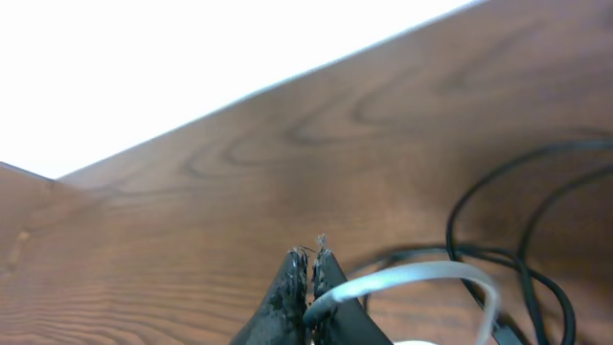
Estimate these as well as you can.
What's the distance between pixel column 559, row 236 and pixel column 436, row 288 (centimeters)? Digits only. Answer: 9.7
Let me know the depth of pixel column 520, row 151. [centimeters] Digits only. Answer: 26.3
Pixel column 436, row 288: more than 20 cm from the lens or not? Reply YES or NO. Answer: YES.
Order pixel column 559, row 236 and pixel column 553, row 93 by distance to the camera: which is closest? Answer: pixel column 559, row 236
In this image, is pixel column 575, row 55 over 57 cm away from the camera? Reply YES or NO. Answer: NO.
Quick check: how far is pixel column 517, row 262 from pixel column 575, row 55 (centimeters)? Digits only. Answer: 19.4
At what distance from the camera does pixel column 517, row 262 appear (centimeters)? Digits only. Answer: 23.1
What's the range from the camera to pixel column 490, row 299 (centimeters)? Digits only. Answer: 23.0
